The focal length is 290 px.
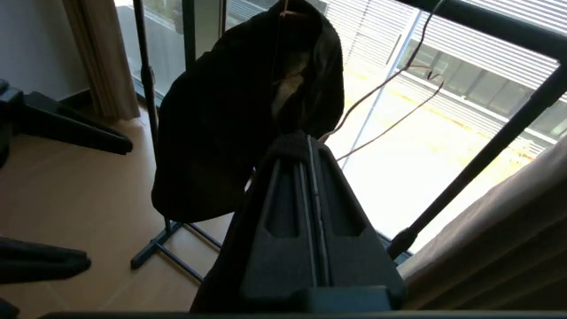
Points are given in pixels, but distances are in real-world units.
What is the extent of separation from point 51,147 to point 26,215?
16.98 inches

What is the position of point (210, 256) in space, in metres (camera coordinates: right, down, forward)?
(-0.327, 0.442, 1.294)

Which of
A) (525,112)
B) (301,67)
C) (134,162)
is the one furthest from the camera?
(134,162)

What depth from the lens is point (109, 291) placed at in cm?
113.5

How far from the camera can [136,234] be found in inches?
51.66

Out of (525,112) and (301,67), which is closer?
(525,112)

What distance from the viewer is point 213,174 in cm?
56.1

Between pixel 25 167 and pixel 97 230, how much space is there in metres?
0.564

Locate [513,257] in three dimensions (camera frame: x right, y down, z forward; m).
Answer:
(0.632, 0.271, 0.780)

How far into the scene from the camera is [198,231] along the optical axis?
135.8 centimetres

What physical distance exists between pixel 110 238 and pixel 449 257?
1356 mm

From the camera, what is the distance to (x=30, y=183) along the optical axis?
1.379 m

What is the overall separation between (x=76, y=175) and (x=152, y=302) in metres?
0.797

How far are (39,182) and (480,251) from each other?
73.49 inches

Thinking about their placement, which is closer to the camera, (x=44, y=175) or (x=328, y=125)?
(x=328, y=125)

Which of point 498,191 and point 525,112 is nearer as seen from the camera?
point 525,112

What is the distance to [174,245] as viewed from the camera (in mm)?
1305

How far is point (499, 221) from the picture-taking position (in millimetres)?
757

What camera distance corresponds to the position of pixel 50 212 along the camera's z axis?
1.302 meters

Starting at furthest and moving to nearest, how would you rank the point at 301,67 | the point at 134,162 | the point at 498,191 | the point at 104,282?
the point at 134,162
the point at 104,282
the point at 498,191
the point at 301,67

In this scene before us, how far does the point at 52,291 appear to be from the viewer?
3.593 ft

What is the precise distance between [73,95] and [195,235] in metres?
1.250

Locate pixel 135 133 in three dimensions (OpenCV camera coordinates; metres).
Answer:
(-0.884, -0.154, 1.721)
